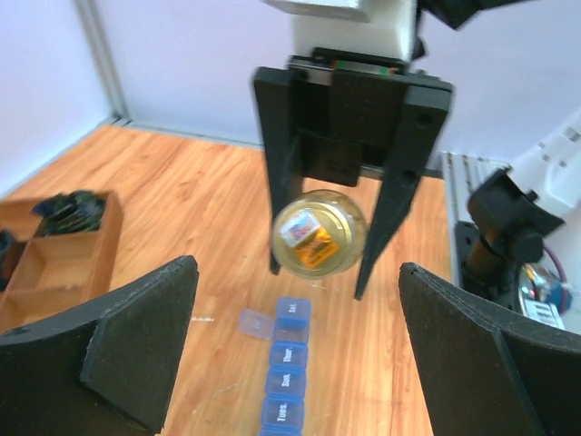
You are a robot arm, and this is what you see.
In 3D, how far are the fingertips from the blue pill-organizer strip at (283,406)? 23.9 cm
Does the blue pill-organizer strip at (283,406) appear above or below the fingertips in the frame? below
